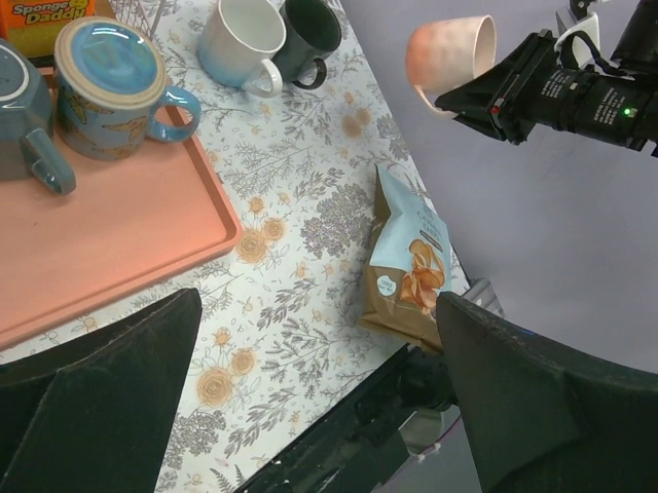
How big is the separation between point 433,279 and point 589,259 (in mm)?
258

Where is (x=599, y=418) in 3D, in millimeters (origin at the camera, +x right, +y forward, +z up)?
(44, 62, -26)

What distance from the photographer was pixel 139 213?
42.5 cm

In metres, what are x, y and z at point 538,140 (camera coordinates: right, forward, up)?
(0.330, 0.608, 0.167)

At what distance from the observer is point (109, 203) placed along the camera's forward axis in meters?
0.410

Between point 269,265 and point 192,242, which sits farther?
point 269,265

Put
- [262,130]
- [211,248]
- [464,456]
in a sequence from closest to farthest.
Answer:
1. [211,248]
2. [262,130]
3. [464,456]

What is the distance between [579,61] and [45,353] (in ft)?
1.703

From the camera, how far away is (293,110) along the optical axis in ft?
1.956

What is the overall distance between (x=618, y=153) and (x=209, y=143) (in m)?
0.549

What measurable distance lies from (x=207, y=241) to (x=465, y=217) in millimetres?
493

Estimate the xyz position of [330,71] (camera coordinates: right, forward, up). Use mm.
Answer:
(16, 658, 293)

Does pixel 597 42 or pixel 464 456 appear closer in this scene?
pixel 597 42

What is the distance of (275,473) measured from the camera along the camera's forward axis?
0.463m

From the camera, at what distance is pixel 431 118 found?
71.6 cm

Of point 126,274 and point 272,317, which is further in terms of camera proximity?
point 272,317

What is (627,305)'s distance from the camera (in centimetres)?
61.2

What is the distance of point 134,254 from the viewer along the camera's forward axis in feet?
1.355

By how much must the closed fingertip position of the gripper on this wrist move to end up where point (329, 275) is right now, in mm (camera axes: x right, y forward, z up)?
(13, 418, -18)

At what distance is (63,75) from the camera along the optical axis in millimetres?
306

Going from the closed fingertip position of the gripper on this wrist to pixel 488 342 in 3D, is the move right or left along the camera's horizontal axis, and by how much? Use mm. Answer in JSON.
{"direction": "right", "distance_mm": 44}

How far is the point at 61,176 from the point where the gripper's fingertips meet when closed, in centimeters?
30.3

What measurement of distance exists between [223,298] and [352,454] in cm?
26.6

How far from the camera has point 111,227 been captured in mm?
406

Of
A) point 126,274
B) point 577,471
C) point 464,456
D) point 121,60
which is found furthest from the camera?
point 464,456

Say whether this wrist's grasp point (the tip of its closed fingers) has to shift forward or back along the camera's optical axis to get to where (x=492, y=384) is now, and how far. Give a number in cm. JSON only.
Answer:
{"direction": "back", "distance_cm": 4.9}

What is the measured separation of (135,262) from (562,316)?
0.681 metres
